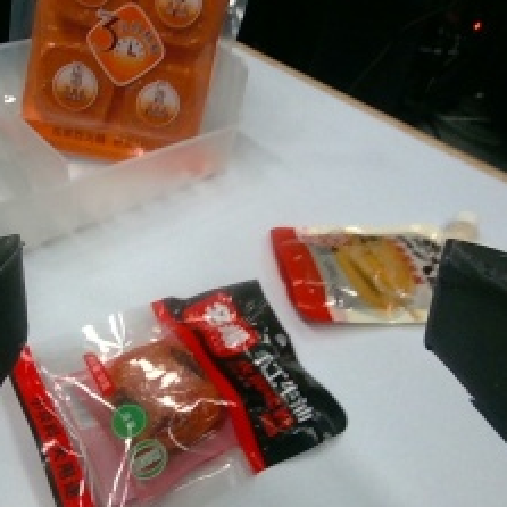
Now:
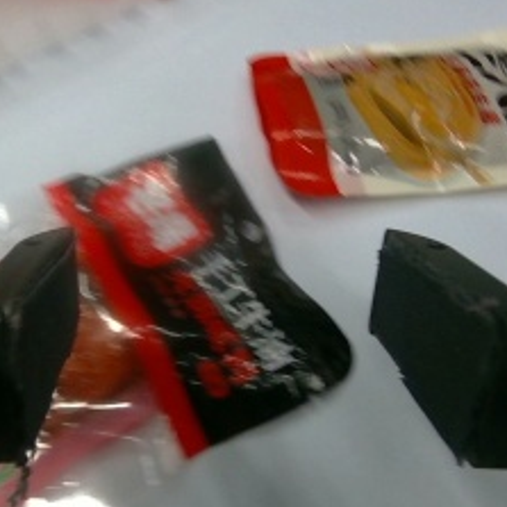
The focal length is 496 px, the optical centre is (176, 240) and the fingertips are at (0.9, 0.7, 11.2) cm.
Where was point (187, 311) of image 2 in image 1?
[251, 384]
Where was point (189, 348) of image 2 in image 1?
[254, 406]
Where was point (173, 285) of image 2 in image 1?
[241, 368]
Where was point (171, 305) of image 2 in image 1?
[242, 380]
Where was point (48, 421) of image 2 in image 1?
[170, 443]
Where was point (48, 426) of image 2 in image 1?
[170, 447]
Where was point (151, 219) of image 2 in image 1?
[221, 328]
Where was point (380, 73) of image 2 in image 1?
[353, 247]
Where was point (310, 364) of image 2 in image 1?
[323, 420]
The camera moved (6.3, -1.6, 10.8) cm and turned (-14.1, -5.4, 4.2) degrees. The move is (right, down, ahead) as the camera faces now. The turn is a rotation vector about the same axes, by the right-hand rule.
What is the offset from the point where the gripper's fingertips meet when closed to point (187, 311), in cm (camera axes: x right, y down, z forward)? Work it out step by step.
Same point in image 1: (251, 384)
Lens distortion: small
With the camera's turn undone = (251, 384) rotated by (14.1, 5.4, -4.2) degrees = (302, 252)
Shift in x = 302 − 187 = 115 px
Pixels from centre = 302 − 176 = 126 px
Depth = (focal length × move right − pixels from centre × move ahead) / shift = (496 × 6.3 − 126 × 10.8) / 115 = (3124.8 − 1360.8) / 115 = 1764 / 115 = 15.3 cm
Right of the camera = (x − centre x) × depth / focal length = (187 − 176) × 15.3 / 496 = 0.3 cm
Down from the camera = (y − centre y) × depth / focal length = (311 − 240) × 15.3 / 496 = 2.2 cm
Offset = (right, down, depth) − fingertips = (0.3, 2.2, 15.3) − (0.9, 0.7, 11.2) = (-0.6, 1.5, 4.1) cm
If I closed now, would that point be between the fingertips? no
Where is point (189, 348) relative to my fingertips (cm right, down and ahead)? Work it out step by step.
Same point in image 1: (254, 406)
Lens distortion: small
With the camera's turn undone = (254, 406) rotated by (14.1, 5.4, -4.2) degrees = (305, 273)
Shift in x = 305 − 189 = 116 px
Pixels from centre = 305 − 176 = 129 px
Depth = (focal length × move right − pixels from centre × move ahead) / shift = (496 × 6.3 − 129 × 10.8) / 116 = (3124.8 − 1393.2) / 116 = 1731.6 / 116 = 14.9 cm
Right of the camera = (x − centre x) × depth / focal length = (189 − 176) × 14.9 / 496 = 0.4 cm
Down from the camera = (y − centre y) × depth / focal length = (348 − 240) × 14.9 / 496 = 3.2 cm
Offset = (right, down, depth) − fingertips = (0.4, 3.2, 14.9) − (0.9, 0.7, 11.2) = (-0.5, 2.5, 3.7) cm
If I closed now, would that point be between the fingertips? no
